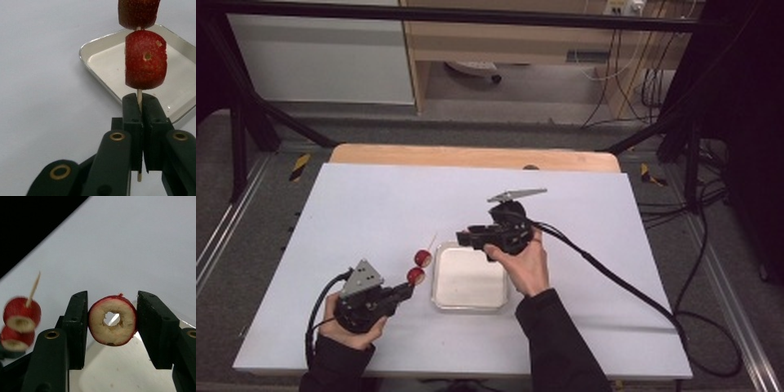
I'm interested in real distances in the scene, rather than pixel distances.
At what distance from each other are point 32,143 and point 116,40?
175mm

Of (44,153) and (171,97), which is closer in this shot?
(44,153)

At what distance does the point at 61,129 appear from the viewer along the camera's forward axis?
0.180m

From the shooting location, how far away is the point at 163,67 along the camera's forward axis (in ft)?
0.270

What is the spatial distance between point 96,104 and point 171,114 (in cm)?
8.4

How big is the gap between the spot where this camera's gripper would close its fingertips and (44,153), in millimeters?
99

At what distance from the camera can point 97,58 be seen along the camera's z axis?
242mm

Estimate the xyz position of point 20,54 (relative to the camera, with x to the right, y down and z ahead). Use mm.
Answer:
(-101, -58, 248)

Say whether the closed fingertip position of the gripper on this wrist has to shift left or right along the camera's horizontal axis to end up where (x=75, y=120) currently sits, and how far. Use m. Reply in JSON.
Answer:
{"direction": "left", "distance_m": 0.046}

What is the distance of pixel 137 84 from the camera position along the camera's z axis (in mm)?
87

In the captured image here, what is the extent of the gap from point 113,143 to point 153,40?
51 mm

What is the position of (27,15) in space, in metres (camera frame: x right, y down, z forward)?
(-0.115, -0.137, 0.309)

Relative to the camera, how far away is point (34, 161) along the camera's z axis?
0.529 feet

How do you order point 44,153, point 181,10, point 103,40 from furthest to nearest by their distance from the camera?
point 181,10 → point 103,40 → point 44,153

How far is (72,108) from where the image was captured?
19.5cm

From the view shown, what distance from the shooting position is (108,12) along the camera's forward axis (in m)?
0.325

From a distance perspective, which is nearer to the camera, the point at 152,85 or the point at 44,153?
the point at 152,85

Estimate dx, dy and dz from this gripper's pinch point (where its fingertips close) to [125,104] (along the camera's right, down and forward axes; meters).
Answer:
(-0.009, -0.004, -0.018)

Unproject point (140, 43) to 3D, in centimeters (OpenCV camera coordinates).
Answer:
(2.0, -2.5, 8.1)

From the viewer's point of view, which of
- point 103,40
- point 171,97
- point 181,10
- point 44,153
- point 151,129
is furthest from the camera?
point 181,10

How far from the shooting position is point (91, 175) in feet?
0.173

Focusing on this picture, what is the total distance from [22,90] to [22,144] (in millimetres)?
66

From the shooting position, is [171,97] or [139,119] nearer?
[139,119]

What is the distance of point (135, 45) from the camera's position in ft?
0.269

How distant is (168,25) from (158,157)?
30.0 cm

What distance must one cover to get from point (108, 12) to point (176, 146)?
12.49 inches

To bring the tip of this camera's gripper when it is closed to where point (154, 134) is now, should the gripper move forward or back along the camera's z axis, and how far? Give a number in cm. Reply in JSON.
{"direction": "back", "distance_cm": 3.8}
